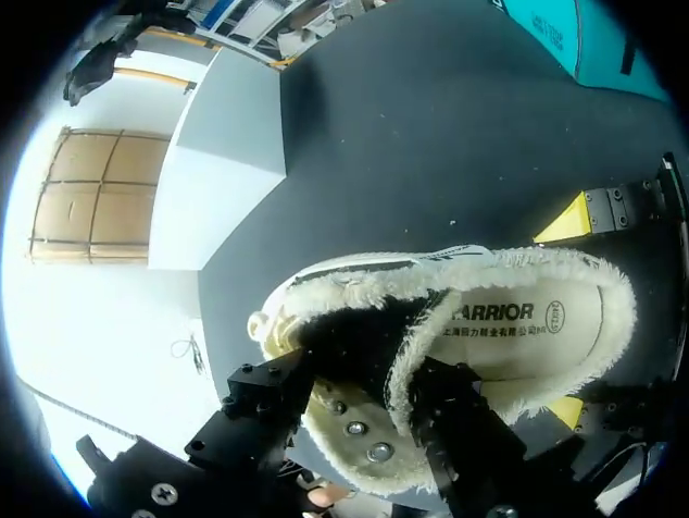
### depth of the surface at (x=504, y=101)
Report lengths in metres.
0.110 m.

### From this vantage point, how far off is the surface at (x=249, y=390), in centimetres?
6.8 cm.

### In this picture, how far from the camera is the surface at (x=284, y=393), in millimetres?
71 mm.

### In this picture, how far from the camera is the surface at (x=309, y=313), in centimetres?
10.4 cm.

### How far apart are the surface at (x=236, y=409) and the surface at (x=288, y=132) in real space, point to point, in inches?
12.2 in.

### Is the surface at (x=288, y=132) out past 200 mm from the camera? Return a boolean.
True

